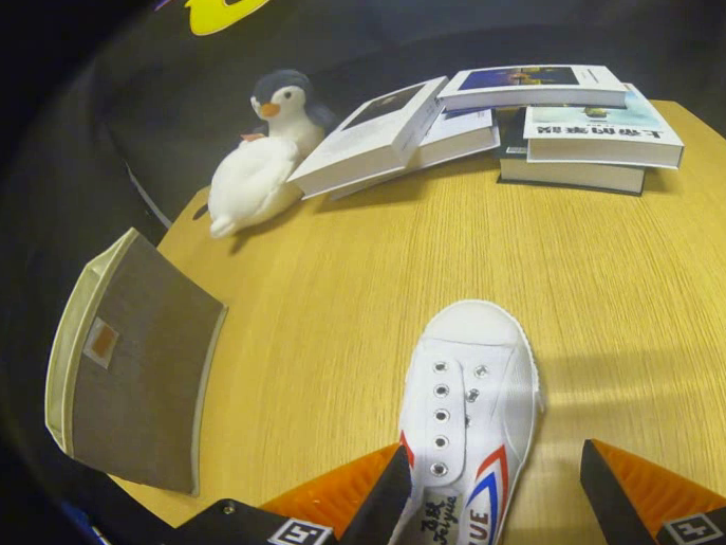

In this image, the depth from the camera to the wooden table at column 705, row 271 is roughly 19 cm.
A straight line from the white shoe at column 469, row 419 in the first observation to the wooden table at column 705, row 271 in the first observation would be 25 cm long.
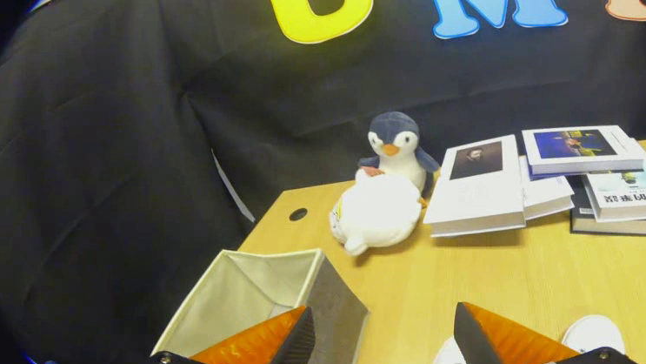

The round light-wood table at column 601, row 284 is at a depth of 23 cm.
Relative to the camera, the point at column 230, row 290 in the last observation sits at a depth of 42 cm.
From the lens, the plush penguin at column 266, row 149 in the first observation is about 49 cm away.
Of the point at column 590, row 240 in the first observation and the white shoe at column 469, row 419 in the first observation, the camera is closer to the white shoe at column 469, row 419 in the first observation.
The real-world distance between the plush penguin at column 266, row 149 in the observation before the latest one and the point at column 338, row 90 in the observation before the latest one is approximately 32 cm.
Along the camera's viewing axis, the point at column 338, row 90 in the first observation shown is 68 cm out.
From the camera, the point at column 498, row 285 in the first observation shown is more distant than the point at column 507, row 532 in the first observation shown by 13 cm.
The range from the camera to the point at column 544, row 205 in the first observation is 32 cm.
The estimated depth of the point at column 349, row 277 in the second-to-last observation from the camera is 37 cm.
